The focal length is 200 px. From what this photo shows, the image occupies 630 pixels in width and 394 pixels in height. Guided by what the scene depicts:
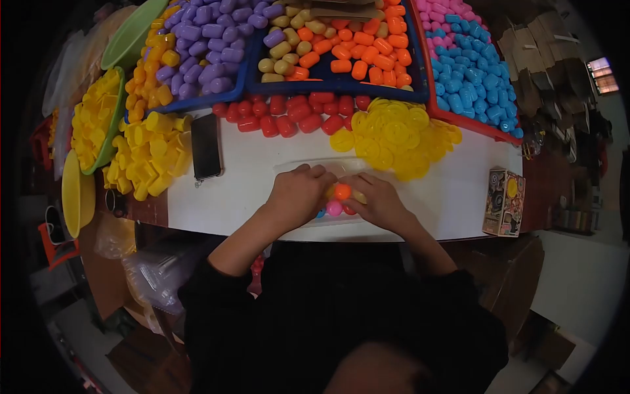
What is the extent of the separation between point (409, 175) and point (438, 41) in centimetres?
38.7

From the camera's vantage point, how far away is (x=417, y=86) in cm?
36.0

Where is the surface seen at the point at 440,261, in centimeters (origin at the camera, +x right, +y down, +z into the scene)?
(20.7, 12.1, 31.9)

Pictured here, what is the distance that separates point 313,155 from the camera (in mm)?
412

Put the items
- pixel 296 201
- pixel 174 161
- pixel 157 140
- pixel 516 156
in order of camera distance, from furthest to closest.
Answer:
pixel 516 156
pixel 174 161
pixel 157 140
pixel 296 201

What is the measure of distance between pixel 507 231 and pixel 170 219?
89.2 centimetres

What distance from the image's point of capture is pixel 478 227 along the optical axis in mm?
451

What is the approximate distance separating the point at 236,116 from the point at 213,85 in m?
0.090

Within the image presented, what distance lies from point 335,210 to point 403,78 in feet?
1.082

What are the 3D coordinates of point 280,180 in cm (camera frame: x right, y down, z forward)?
(-7.0, -2.3, 28.6)

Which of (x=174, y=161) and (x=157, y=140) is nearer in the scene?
(x=157, y=140)

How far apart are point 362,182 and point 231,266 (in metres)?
0.243

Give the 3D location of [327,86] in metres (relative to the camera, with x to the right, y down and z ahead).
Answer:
(-0.002, -0.205, 0.339)

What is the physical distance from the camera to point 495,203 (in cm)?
41.1

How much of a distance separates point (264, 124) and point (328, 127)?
13.2 centimetres

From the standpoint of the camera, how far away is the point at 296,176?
0.283 m

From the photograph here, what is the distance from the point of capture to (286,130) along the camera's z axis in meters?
0.384

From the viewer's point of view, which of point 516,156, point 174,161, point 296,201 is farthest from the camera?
point 516,156

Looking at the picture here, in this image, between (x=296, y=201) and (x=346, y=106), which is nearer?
(x=296, y=201)

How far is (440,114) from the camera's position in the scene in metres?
0.362

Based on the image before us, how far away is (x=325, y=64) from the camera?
38.8 centimetres

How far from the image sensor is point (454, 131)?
416 millimetres
